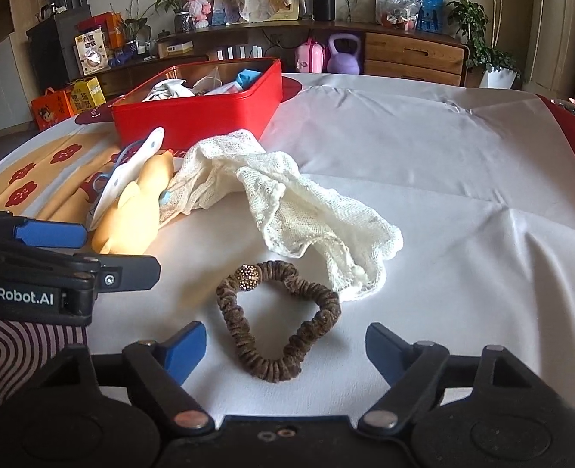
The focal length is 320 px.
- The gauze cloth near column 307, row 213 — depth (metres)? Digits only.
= 0.204
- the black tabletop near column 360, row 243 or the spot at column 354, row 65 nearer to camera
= not visible
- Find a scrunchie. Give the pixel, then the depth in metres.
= column 277, row 316, 0.179 metres
